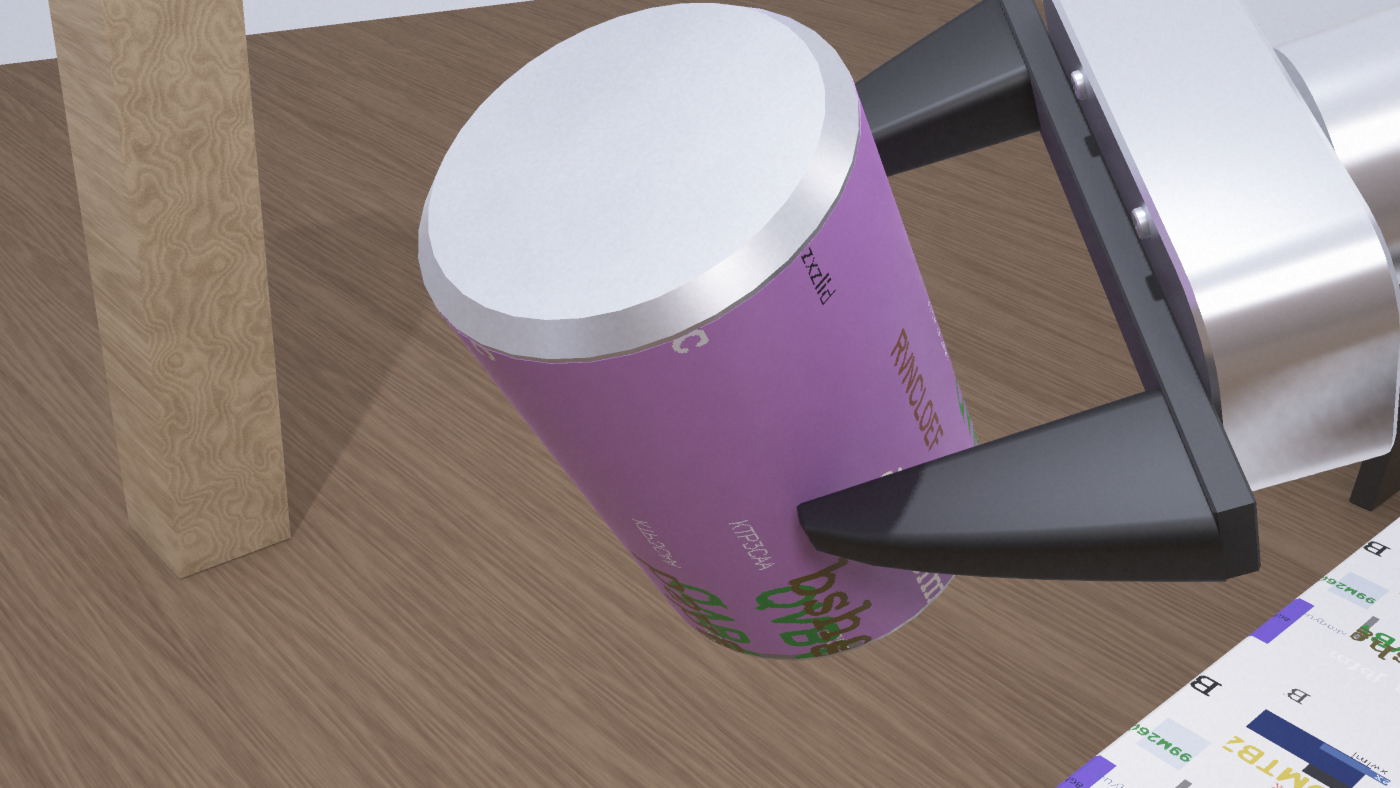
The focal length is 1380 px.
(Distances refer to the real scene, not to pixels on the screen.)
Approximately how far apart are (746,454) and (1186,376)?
0.07 m

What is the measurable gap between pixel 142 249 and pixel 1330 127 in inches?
64.33

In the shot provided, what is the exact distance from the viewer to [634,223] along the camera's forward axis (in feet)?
0.66

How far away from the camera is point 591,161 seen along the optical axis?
8.39 inches

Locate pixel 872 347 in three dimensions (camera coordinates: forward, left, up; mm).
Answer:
(217, -27, 7)

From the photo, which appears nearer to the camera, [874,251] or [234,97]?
[874,251]

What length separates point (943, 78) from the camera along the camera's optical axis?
0.875 feet

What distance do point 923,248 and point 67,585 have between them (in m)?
1.97

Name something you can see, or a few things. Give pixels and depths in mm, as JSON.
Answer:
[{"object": "can", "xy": [702, 309], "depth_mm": 191}]

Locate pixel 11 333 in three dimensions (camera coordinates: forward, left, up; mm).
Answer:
(2480, 1240, 109)

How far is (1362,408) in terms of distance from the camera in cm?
20.8

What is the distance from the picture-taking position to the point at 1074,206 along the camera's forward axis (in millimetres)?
251

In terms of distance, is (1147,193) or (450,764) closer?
(1147,193)

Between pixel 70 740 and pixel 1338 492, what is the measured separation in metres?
1.93

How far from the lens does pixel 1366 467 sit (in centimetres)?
221.5

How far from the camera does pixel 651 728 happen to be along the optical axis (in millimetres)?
1672

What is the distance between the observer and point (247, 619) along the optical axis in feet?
5.93

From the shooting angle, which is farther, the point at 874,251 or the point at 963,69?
the point at 963,69
